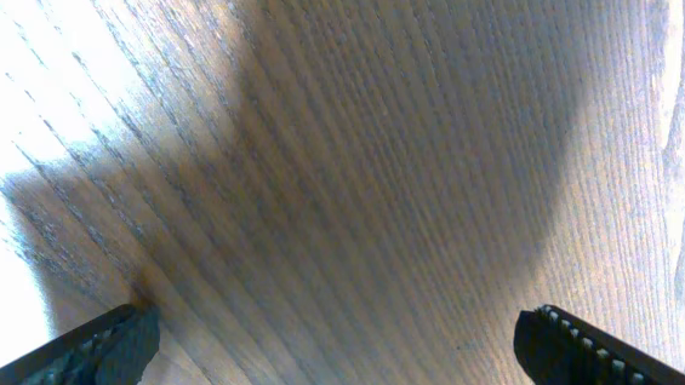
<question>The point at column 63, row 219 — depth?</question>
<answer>Approximately 3.3 in</answer>
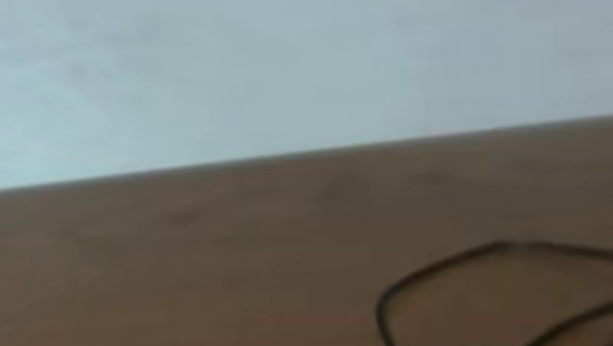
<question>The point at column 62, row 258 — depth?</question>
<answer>Approximately 19.9 in</answer>
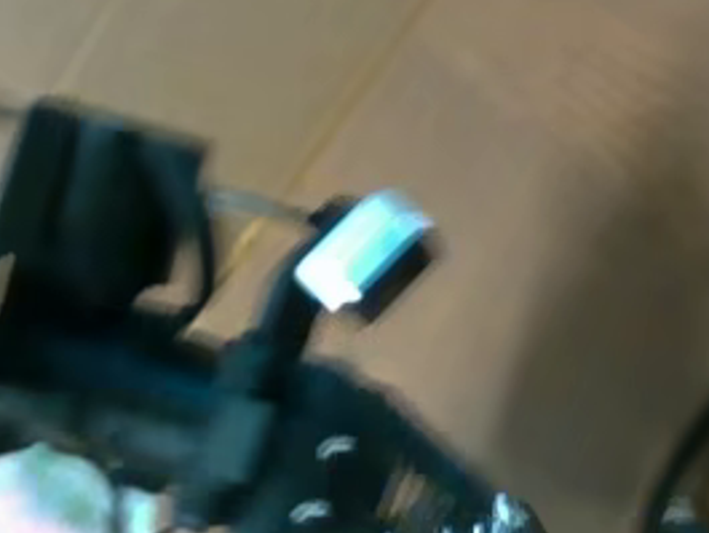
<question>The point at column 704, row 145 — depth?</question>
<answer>Approximately 15.4 in</answer>
